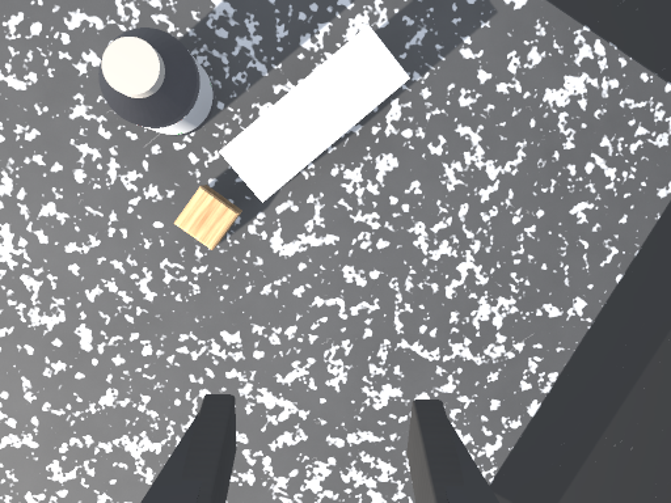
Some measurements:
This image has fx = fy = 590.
Operator: Depth to the cube at pixel (207, 216), please. In inches, please. Roughly is fine.
Robot: 16 inches
Operator: I'd like to know how much farther the block at pixel (315, 114) is than the bottle at pixel (156, 83) from where the camera is. In inches, please. Roughly is fine.
Robot: 3 inches
Operator: What is the depth value of pixel (85, 328)? In inches, please. Roughly is fine.
Robot: 18 inches
Operator: Find the depth of pixel (295, 66). In inches, please. Roughly is fine.
Robot: 17 inches
